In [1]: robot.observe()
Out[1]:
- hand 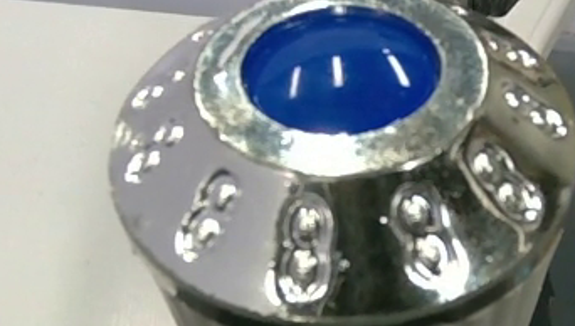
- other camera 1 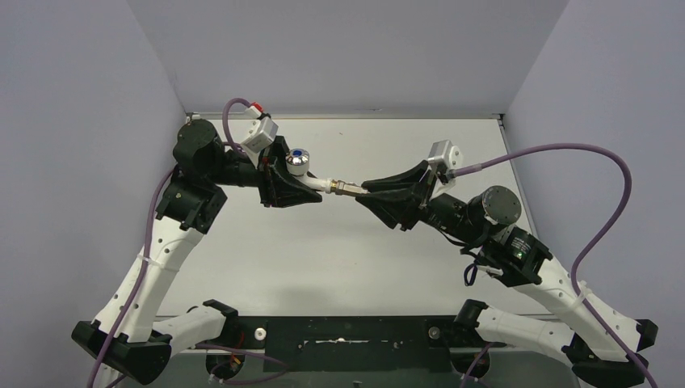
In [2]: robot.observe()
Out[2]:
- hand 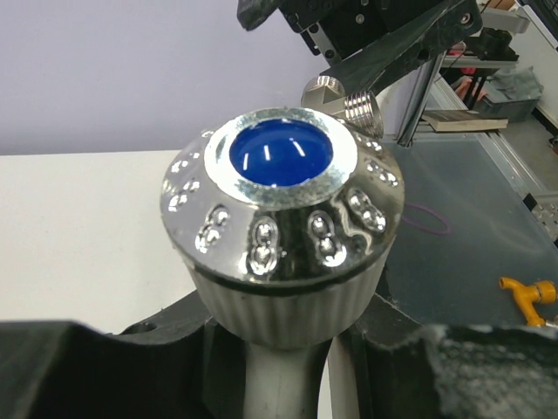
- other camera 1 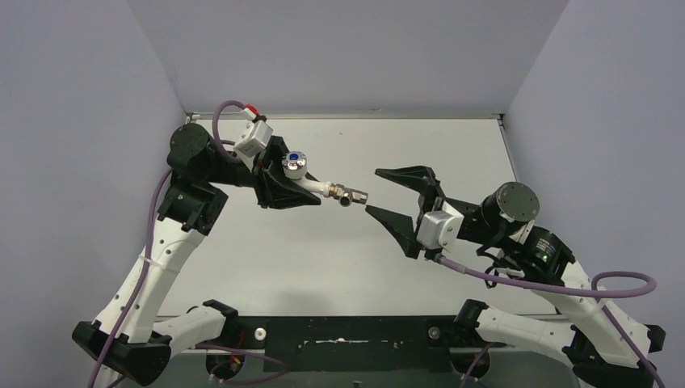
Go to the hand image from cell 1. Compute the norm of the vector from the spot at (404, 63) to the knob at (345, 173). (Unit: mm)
16
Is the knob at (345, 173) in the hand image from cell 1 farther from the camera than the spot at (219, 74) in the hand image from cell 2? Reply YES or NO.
NO
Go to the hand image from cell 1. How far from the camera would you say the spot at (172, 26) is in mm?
840
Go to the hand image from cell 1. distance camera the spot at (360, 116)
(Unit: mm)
72
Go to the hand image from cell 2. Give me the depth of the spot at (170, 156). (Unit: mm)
836
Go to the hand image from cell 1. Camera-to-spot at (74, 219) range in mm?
656
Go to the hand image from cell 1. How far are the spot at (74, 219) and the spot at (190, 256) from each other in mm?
616
